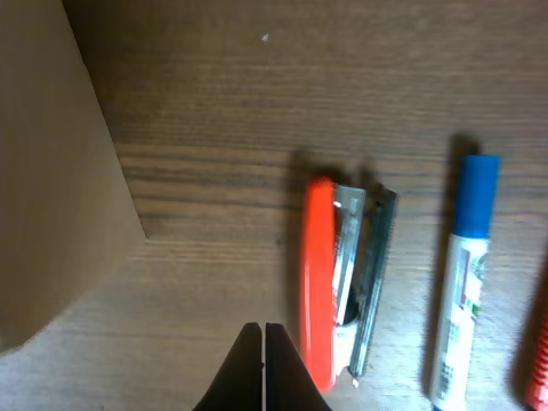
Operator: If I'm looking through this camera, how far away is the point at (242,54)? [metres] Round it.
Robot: 0.17 m.
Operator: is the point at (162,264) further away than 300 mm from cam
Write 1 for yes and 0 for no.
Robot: 0
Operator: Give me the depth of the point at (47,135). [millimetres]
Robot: About 125 mm from the camera.
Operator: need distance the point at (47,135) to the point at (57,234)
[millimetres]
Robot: Estimated: 35 mm.
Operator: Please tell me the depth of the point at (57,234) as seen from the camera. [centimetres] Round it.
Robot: It's 12 cm away.
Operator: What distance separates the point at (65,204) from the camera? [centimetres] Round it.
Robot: About 13 cm from the camera.
